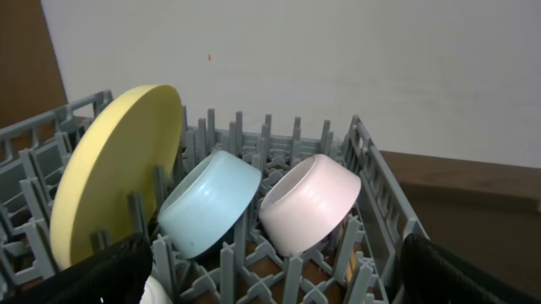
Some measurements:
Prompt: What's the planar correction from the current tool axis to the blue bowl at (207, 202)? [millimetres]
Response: 57 mm to the left, 74 mm down

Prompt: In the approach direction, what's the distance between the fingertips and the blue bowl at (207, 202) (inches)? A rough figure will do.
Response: 5 in

